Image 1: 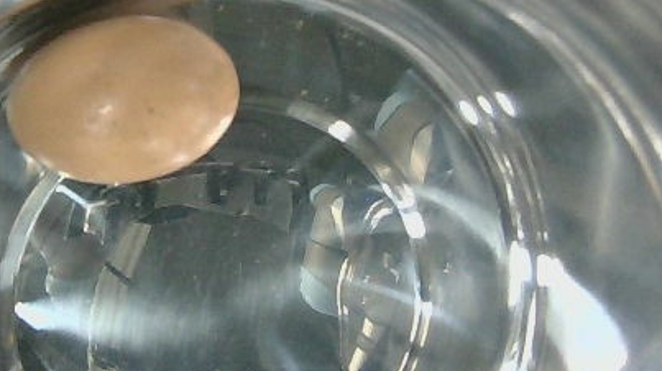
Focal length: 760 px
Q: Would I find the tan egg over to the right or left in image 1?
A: left
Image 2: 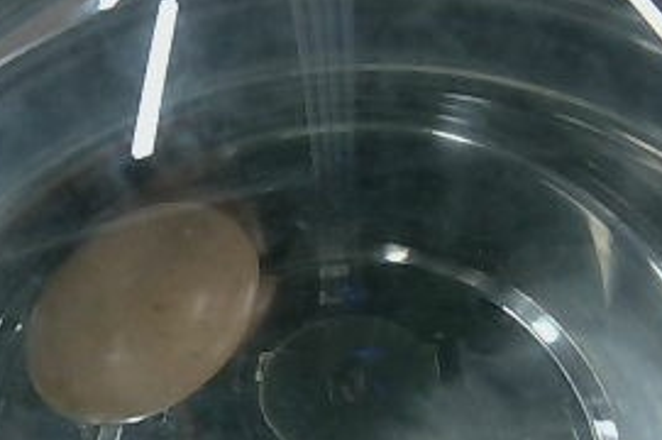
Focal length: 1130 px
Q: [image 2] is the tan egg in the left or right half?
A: left
